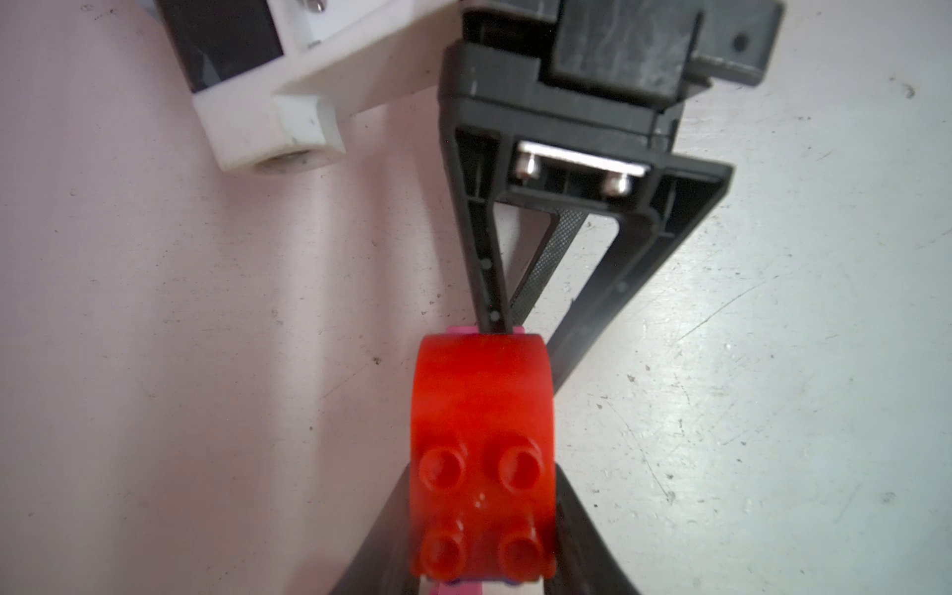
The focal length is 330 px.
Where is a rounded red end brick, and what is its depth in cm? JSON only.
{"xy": [481, 411], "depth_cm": 7.0}
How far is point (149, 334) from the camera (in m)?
0.178
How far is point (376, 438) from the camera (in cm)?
16.9
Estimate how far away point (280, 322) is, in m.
0.175
